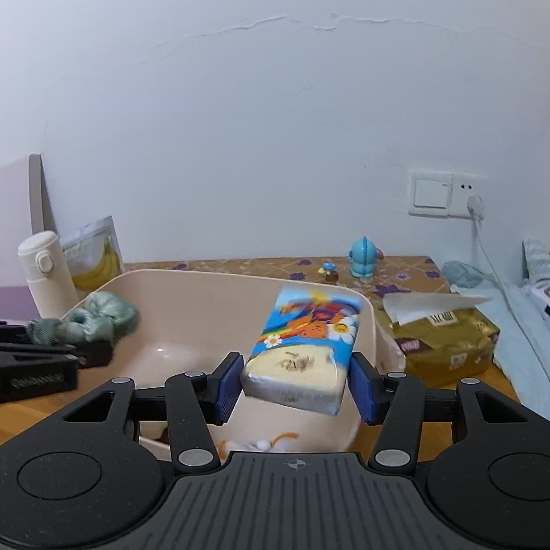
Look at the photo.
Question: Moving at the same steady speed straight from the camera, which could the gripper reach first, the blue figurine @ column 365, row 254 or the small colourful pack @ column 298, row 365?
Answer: the small colourful pack

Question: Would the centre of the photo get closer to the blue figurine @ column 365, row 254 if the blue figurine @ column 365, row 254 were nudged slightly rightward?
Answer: no

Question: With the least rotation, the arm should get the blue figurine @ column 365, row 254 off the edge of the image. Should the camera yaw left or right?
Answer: left

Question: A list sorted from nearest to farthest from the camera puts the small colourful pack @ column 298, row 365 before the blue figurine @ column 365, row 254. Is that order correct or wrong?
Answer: correct

